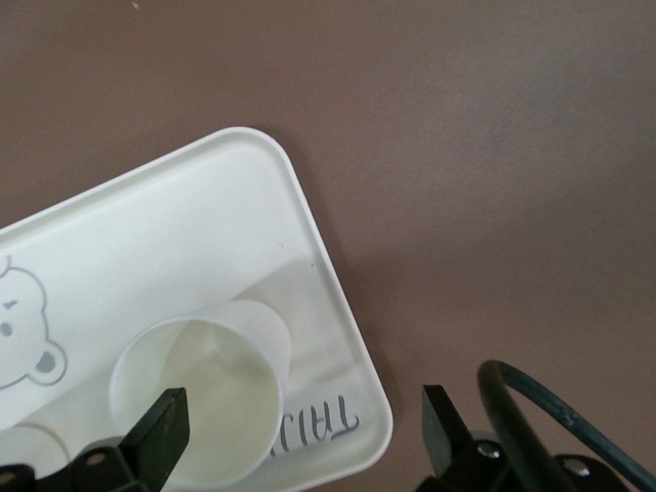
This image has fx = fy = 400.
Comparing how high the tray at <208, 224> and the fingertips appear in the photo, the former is higher.
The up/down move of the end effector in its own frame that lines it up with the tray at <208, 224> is 6.4 cm up.
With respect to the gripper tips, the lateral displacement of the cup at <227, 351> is 5.3 cm to the left.
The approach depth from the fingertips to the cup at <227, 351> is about 8.3 cm.
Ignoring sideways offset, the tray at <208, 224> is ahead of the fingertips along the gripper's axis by 9.1 cm.
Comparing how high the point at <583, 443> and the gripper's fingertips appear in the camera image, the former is lower.
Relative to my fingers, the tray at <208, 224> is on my left.
